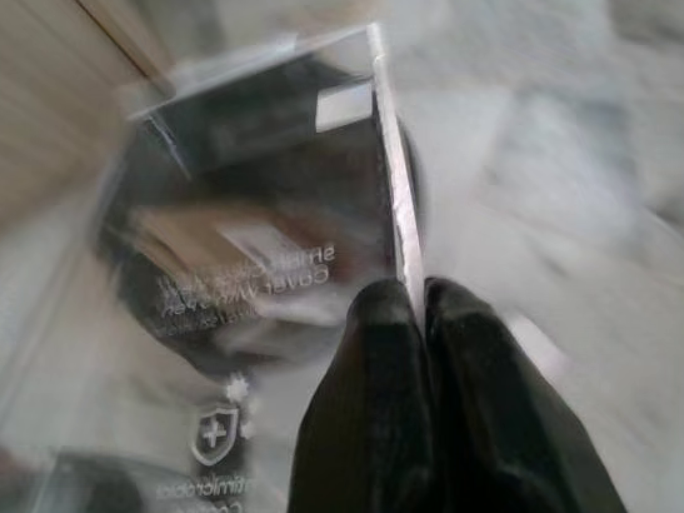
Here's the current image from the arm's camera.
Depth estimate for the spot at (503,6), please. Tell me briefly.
Its depth is about 77.7 cm.
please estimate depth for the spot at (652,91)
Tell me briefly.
Somewhere near 76.1 cm.
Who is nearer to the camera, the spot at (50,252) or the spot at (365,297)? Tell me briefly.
Pretty sure it's the spot at (365,297).
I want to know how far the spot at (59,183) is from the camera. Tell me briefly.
Somewhere near 80.2 cm.
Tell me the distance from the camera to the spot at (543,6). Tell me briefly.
77.5 cm or so.
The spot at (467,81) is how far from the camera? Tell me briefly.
Maybe 76.2 cm.
